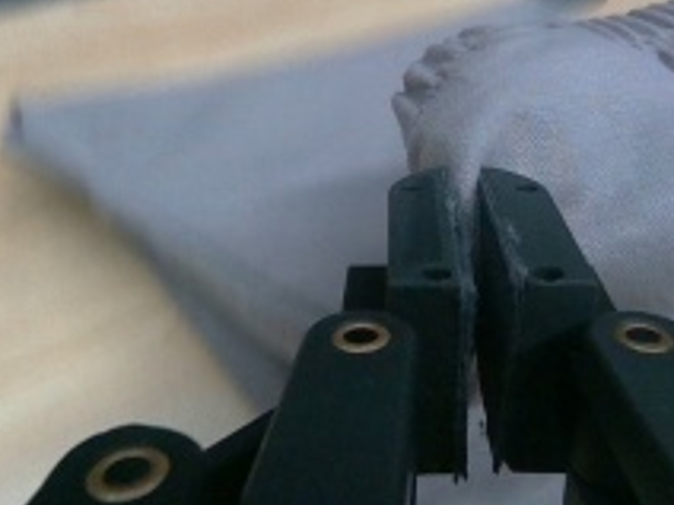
1. Estimate how far from the lens point x=176, y=55 is. Reply in plain English.
Point x=176, y=55 is at a depth of 30.5 cm.
2. point x=357, y=198 vs point x=577, y=420, which is further away
Reply in plain English.
Measured from the camera, the farther of point x=357, y=198 and point x=577, y=420 is point x=357, y=198.
3. distance camera point x=265, y=271
Reply in plain English.
The estimated depth of point x=265, y=271 from the camera is 23.7 cm.
